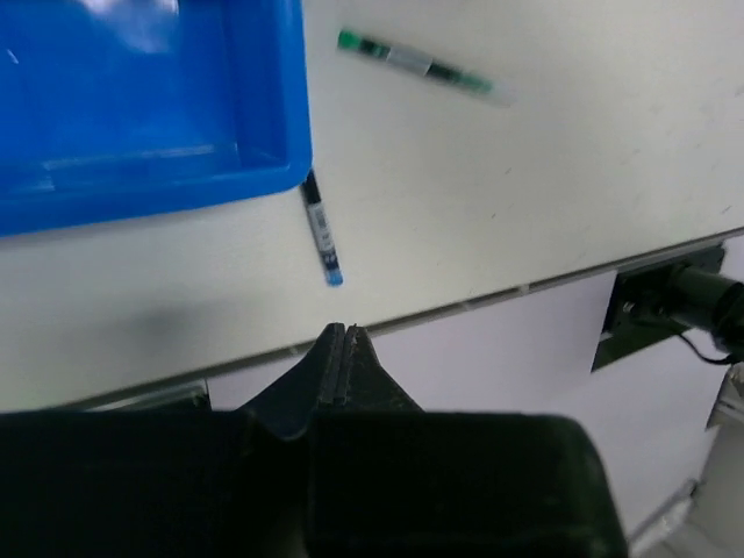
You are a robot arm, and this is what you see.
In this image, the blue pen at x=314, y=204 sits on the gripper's left.
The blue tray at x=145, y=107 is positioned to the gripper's left.
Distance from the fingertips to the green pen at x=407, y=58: 203 millimetres.
